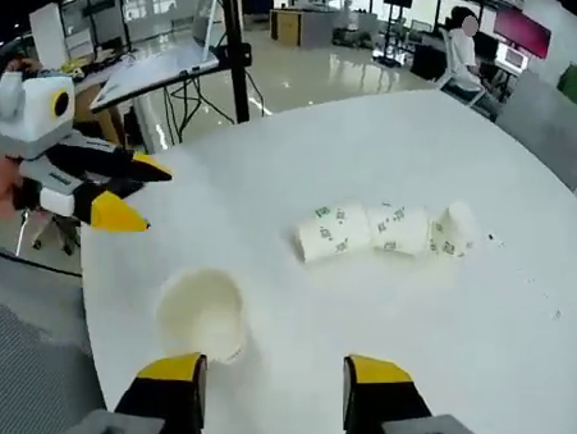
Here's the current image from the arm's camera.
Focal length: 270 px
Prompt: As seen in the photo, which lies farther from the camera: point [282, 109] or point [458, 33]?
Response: The farther one is point [282, 109].

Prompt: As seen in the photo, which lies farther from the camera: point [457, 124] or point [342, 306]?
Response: The farther one is point [457, 124].

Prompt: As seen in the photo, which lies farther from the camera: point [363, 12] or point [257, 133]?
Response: The farther one is point [363, 12].

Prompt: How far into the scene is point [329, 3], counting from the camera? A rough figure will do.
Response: It's 3.7 m away.

